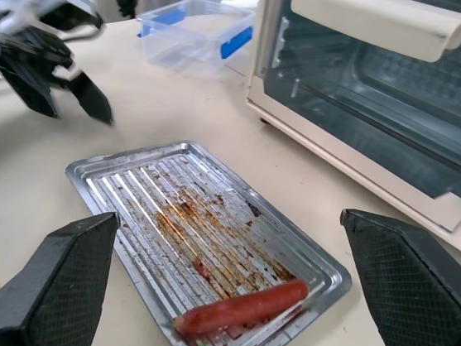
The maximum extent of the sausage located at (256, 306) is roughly 0.096 metres.
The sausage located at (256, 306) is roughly 0.017 metres across.
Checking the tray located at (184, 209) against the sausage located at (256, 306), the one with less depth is the sausage.
